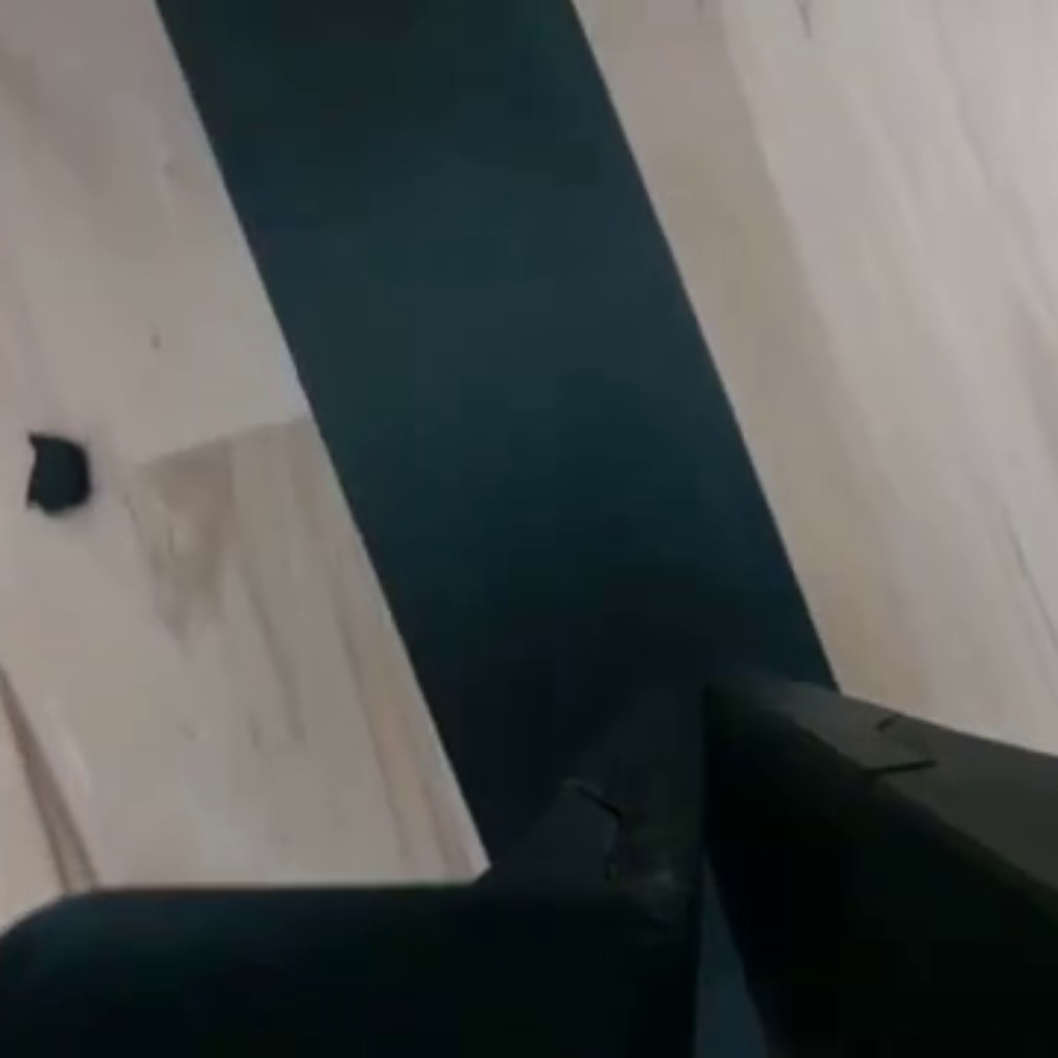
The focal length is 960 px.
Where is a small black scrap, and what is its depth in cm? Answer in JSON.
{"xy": [57, 468], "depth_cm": 16.3}
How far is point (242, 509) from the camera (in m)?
0.168
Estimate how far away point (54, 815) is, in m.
0.167
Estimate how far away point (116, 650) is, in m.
0.167
